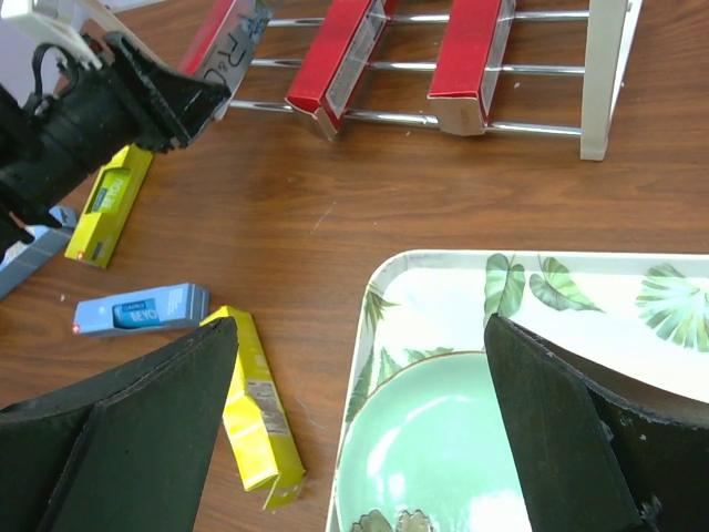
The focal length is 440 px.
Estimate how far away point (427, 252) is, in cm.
36.5
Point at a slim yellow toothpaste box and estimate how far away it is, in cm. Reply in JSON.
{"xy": [112, 198], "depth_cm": 53.9}
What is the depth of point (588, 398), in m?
0.081
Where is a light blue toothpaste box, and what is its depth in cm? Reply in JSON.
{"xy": [23, 259], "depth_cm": 57.1}
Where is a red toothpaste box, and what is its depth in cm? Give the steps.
Location: (473, 43)
Edges: (438, 56), (499, 71)
Size in pixels = √((499 - 438)² + (71 - 56)²) = 63 px
Physical size ≈ 5.1 cm
Depth = focal length · physical size / size in pixels = 440 · 5.1 / 63 = 35.6 cm
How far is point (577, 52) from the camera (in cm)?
38.6
